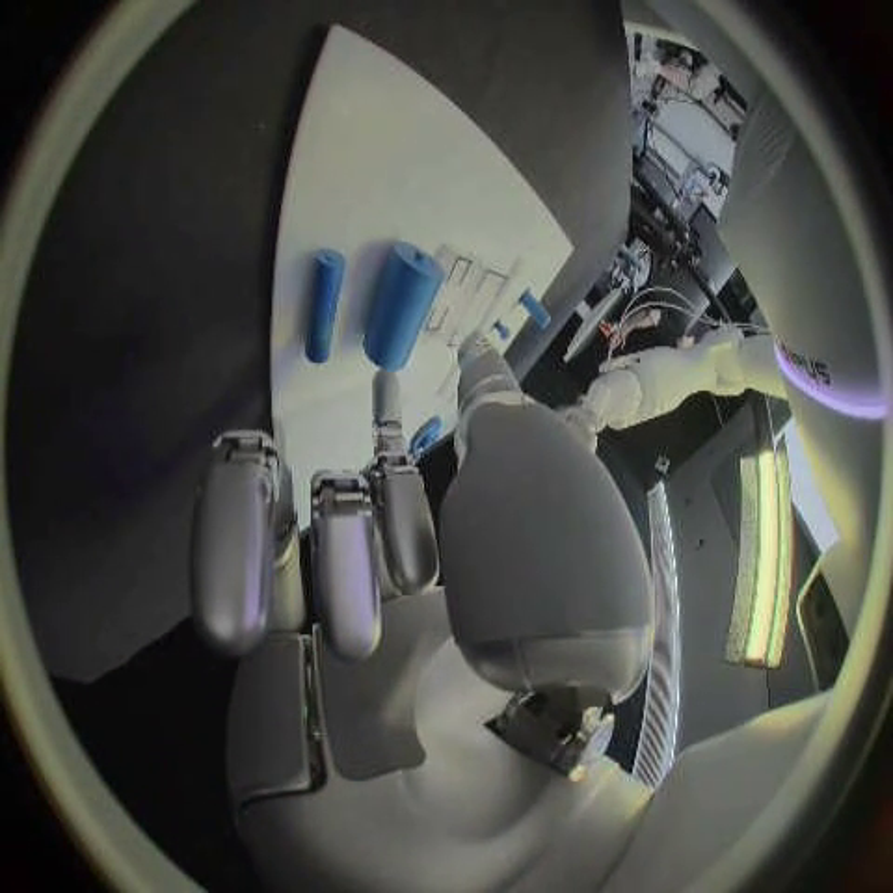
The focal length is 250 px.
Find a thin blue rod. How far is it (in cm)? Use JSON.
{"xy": [324, 304], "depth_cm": 10.6}
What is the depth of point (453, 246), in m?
0.16
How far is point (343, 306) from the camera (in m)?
0.13
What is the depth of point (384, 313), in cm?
13.6
